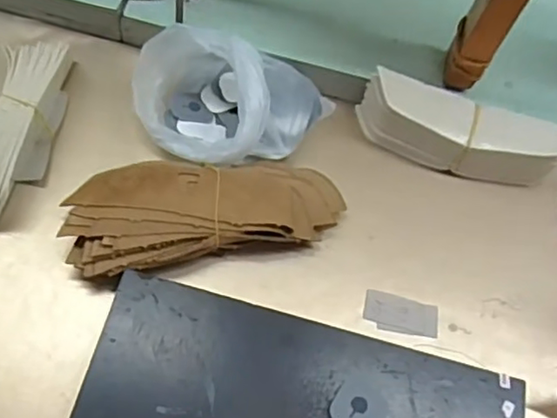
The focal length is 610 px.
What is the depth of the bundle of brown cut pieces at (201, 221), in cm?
49.1
